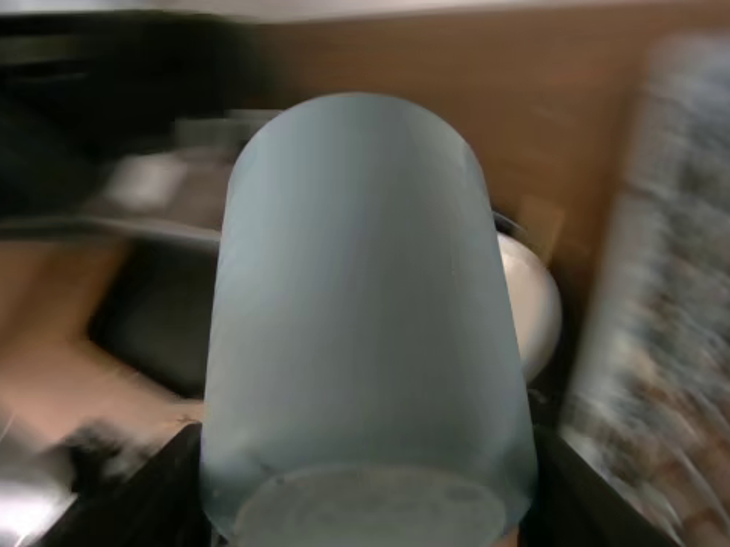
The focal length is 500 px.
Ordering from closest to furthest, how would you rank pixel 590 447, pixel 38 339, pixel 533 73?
pixel 590 447, pixel 533 73, pixel 38 339

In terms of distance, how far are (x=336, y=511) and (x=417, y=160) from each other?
6.6cm

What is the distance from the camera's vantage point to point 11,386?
781 mm

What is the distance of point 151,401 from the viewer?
0.647 m

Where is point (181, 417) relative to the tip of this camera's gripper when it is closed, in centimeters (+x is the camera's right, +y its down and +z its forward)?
(-22.9, 14.7, 52.1)

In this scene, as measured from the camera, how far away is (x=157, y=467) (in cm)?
7.6

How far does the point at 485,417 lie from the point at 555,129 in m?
0.569

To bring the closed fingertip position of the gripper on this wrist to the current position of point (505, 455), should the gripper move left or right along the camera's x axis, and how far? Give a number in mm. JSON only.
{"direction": "right", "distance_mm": 24}

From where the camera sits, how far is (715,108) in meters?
0.468

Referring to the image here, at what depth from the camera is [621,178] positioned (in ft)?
1.699

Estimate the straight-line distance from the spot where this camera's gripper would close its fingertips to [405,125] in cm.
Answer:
6.8

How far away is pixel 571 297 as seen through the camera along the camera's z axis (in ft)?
1.581

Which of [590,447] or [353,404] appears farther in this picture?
[590,447]

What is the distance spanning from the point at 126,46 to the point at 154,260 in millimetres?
611

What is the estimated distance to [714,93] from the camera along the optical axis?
459 mm

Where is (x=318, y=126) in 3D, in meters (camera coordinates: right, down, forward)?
(-0.010, -0.030, 0.100)

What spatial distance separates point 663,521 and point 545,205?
0.310 meters

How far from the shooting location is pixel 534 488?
85 mm

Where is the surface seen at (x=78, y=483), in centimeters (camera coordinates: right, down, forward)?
(-25.5, 18.7, 42.9)

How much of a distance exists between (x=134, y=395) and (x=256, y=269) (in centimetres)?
66.9

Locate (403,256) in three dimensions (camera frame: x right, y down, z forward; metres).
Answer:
(0.007, -0.003, 0.085)

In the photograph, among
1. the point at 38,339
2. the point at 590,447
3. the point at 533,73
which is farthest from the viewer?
the point at 38,339

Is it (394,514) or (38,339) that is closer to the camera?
(394,514)

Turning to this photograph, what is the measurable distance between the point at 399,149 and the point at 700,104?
0.499m

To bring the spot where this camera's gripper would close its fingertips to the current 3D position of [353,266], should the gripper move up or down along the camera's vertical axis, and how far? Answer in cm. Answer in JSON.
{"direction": "up", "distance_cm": 3.6}

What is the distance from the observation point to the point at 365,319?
7.7 cm

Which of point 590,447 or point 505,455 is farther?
point 590,447
